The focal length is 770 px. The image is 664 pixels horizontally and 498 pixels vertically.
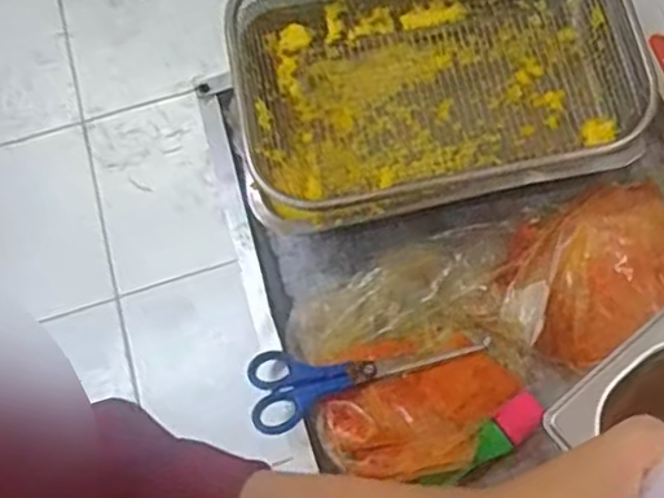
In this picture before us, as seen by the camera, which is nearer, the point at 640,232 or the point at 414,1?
the point at 640,232

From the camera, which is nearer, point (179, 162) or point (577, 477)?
point (577, 477)

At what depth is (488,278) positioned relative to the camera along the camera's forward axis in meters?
0.537

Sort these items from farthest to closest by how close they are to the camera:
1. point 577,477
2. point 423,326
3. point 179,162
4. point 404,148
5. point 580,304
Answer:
point 179,162
point 404,148
point 423,326
point 580,304
point 577,477

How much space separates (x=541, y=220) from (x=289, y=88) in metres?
0.223

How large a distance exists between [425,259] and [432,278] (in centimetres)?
1.5

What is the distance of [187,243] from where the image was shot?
1576 millimetres

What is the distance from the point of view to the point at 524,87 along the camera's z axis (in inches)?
24.02

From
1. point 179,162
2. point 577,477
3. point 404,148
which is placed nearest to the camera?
point 577,477

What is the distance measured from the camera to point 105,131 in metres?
1.711

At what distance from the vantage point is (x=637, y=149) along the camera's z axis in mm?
524

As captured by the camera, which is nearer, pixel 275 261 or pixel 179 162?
pixel 275 261

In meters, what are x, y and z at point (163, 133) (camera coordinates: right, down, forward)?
(-0.303, -0.217, 1.653)

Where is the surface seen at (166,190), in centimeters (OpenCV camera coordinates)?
(-29.0, -10.3, 158.6)

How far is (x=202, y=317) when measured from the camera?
1556 millimetres

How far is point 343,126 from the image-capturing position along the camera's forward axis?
628 mm

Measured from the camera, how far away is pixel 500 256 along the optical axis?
540 mm

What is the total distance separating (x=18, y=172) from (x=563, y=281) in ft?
4.907

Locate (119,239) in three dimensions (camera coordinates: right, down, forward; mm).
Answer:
(-375, -10, 1593)

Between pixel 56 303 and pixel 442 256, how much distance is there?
1.554 m

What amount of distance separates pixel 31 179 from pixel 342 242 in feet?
4.366

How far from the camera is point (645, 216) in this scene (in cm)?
52.0

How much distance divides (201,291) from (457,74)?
101.6cm
